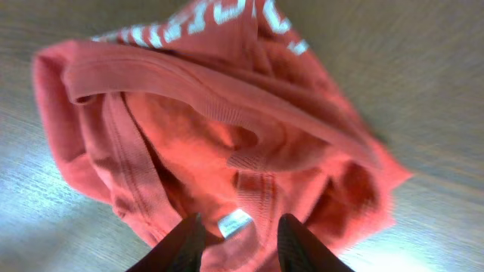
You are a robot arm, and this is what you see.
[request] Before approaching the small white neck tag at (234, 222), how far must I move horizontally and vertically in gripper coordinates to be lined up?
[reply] left by 4mm; down by 53mm
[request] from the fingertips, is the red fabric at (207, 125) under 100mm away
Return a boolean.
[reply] true
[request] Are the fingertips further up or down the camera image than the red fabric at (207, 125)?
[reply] down
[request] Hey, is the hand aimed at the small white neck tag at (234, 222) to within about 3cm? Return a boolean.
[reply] false
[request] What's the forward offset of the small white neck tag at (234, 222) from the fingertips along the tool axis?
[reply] around 56mm
